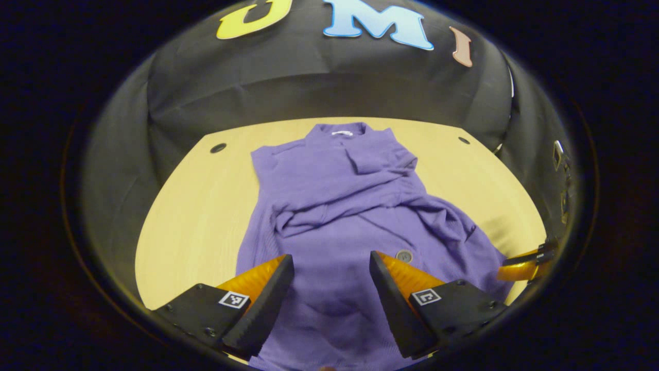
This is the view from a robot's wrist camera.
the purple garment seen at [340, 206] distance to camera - 22.1 centimeters
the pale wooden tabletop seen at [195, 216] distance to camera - 22.7 centimeters
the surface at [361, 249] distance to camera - 18.6 centimeters
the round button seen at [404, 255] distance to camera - 17.4 centimeters
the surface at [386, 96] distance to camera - 47.1 centimeters
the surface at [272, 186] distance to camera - 25.5 centimeters
